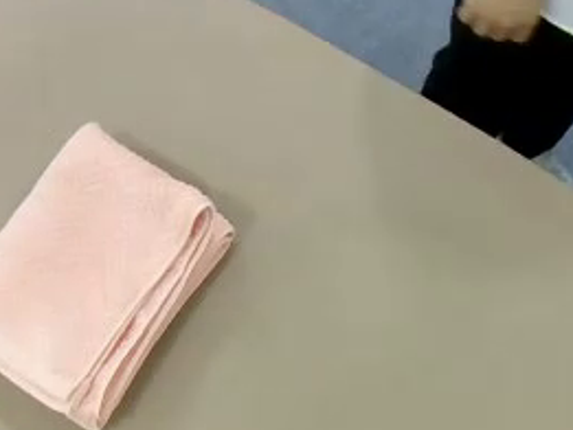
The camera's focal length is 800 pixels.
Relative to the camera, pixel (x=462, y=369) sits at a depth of 72.3 centimeters.
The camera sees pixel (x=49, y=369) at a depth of 70.1 centimeters.
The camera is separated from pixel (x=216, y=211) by 74.7 centimeters.
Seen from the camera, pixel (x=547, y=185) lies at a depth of 79.0 centimeters.
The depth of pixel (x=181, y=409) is 73.6 centimeters.
